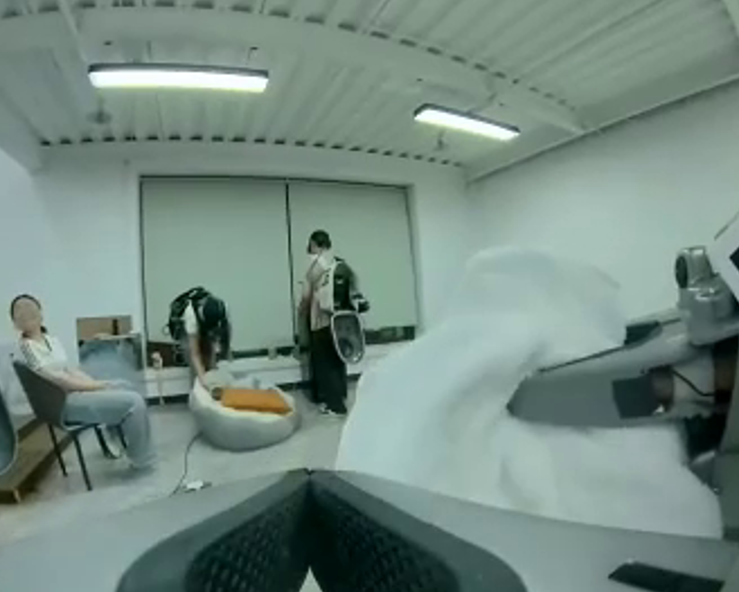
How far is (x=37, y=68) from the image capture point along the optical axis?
1480 millimetres

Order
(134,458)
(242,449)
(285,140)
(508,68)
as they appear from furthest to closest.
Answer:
(285,140)
(508,68)
(242,449)
(134,458)

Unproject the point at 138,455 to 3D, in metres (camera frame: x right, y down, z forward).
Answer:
(-1.411, 1.016, 1.692)

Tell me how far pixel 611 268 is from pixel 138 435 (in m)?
4.525

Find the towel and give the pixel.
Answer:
[510, 377]

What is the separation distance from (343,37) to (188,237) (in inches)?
103.28

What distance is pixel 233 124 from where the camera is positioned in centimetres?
312.4

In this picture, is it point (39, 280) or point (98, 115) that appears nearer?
point (98, 115)

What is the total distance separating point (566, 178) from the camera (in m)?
3.786

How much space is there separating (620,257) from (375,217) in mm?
2951

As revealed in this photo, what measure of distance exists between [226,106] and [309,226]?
68.96 inches

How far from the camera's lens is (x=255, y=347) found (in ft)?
12.512

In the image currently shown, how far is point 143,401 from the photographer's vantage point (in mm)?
1730

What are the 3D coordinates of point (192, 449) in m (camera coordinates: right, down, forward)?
(-1.257, 1.131, 2.122)

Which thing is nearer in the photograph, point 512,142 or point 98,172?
point 98,172

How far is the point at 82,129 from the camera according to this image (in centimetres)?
245.5

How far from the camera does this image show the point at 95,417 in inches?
58.55

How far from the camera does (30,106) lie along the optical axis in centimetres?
182.2
